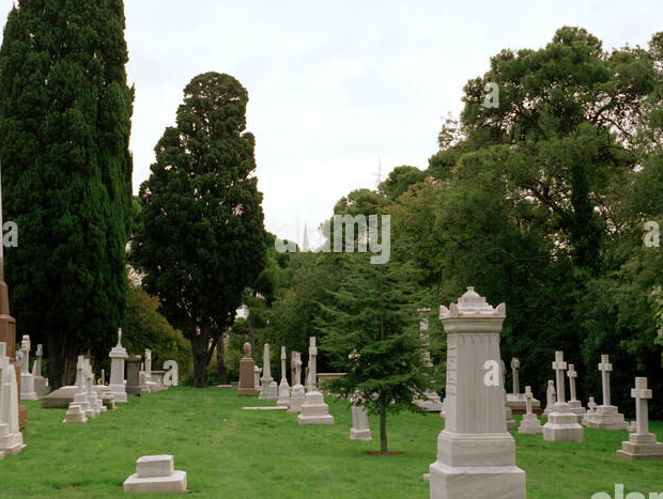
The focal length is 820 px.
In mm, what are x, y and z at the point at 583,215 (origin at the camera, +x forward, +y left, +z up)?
(29070, -8866, 1190)

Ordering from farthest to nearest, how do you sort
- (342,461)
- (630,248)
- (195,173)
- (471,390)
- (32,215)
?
(195,173), (32,215), (630,248), (342,461), (471,390)

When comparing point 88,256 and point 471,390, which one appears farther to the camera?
point 88,256

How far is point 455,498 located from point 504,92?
84.9 ft

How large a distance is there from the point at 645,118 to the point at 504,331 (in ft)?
31.4

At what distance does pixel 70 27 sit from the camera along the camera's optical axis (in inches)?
1238

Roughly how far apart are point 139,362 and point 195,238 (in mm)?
7820

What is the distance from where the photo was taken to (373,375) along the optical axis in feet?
50.5

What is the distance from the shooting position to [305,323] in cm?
3730

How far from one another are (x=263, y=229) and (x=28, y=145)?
13.1m

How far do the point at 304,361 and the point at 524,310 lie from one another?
1433cm

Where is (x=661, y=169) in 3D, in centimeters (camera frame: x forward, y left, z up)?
(2322, -926, 224)

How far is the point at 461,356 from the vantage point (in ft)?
33.5

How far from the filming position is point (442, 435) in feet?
34.6

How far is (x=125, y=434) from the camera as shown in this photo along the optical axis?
1684 cm

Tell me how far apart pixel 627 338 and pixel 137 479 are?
19038 millimetres

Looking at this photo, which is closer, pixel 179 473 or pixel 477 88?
pixel 179 473

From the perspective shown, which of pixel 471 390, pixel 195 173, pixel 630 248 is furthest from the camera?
pixel 195 173

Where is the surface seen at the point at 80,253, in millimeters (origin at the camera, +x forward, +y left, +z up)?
(30814, 9377, -175)

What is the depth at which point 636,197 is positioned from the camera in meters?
23.7

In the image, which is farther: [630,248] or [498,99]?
[498,99]

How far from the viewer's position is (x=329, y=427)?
2029 cm

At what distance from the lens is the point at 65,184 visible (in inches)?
1208
